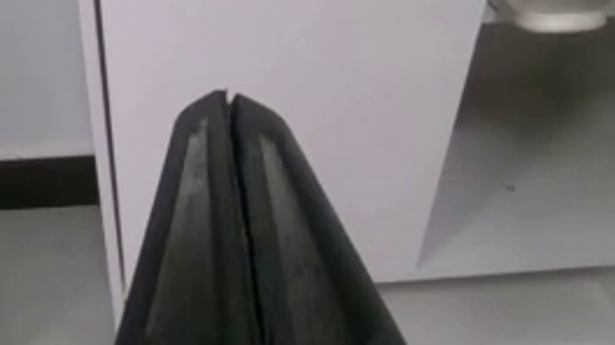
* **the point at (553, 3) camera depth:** 54.4 centimeters.
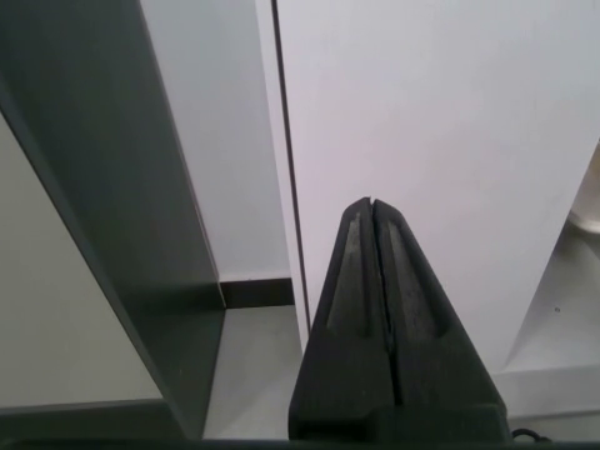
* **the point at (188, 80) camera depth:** 52.2 centimeters.
